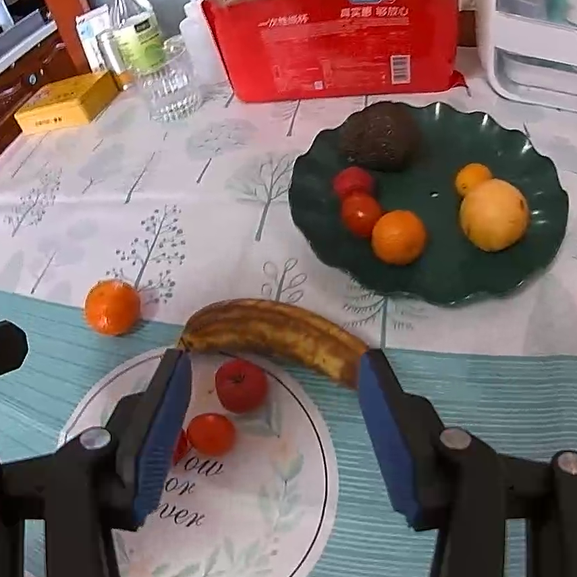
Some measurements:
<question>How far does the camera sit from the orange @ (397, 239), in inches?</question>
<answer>Approx. 11 in</answer>
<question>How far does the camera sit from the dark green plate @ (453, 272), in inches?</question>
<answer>Approx. 11 in</answer>
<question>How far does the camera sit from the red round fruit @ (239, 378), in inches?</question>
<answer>Approx. 10 in</answer>
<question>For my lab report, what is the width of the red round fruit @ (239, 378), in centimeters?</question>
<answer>Approx. 3 cm</answer>
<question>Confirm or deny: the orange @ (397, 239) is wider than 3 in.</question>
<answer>No</answer>
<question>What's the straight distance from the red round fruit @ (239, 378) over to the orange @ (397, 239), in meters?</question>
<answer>Approx. 0.14 m</answer>
